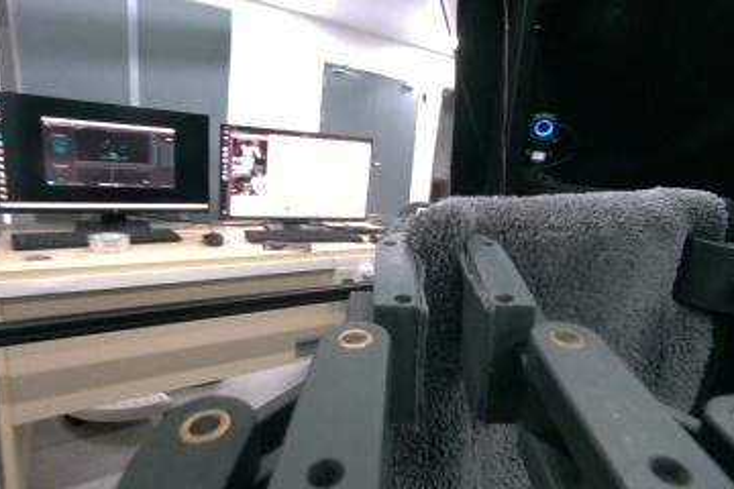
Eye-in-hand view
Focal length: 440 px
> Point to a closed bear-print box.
Closed bear-print box not found.
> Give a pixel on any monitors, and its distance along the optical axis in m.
(294, 174), 1.78 meters
